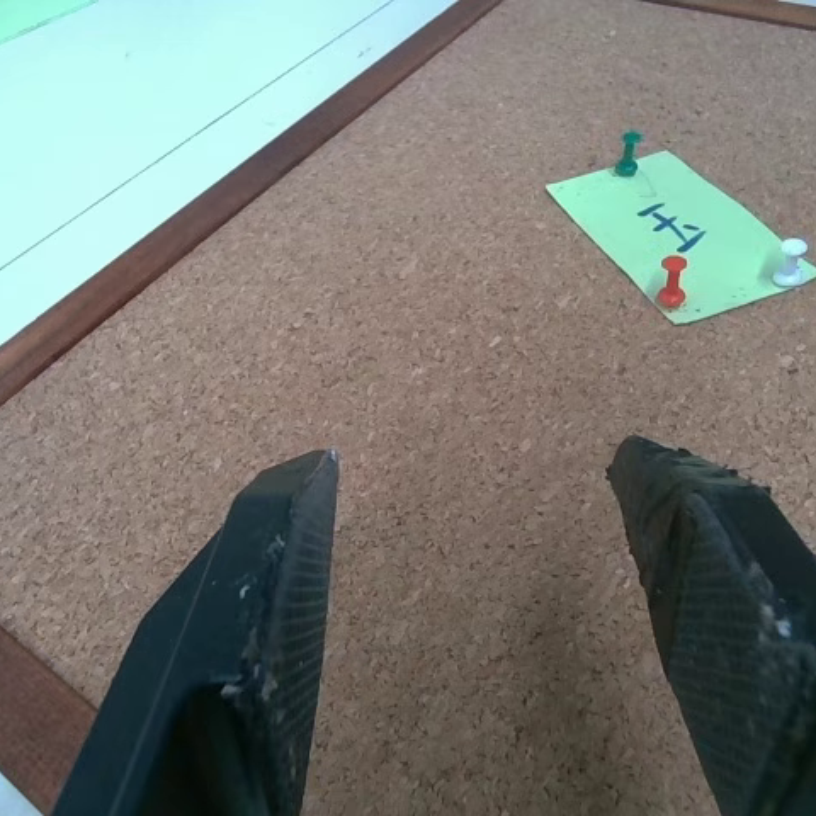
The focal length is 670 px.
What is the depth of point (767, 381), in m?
0.171
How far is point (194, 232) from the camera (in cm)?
22.3
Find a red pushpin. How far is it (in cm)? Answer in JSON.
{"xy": [672, 296], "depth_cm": 18.7}
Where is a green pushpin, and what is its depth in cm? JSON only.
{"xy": [626, 165], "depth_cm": 22.8}
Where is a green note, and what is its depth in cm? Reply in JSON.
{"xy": [650, 216], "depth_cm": 21.4}
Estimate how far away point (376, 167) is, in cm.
24.2
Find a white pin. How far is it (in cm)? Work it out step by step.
Position in the image: (789, 276)
Endpoints: (787, 287), (793, 238)
Size in the image = sqrt((793 - 787)^2 + (287 - 238)^2) = 49 px
Actual size: about 1.4 cm
Distance from the camera = focal length * actual size / size in the image = 670 * 1.4 / 49 = 19.1 cm
